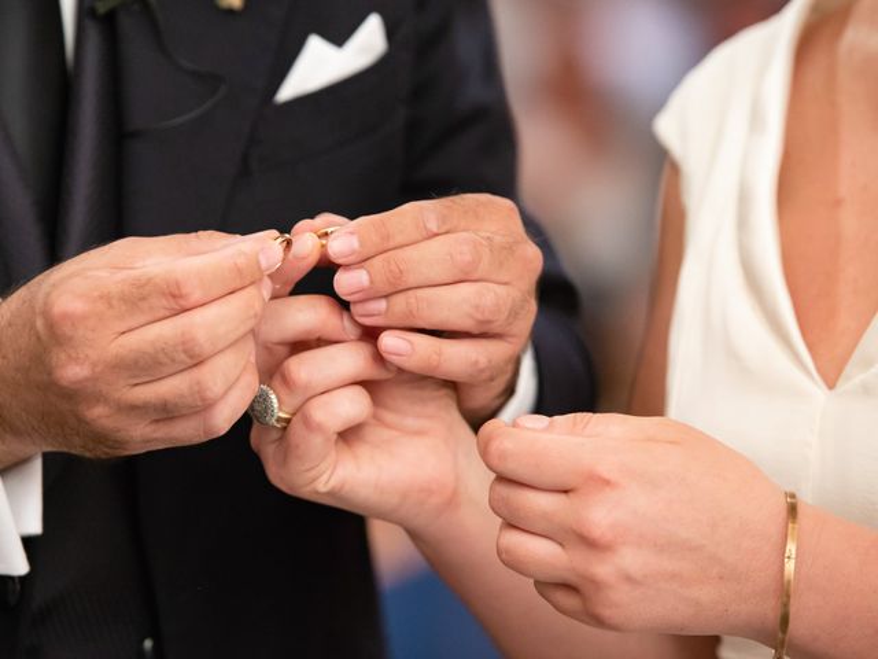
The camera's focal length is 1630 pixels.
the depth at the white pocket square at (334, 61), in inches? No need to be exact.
43 in
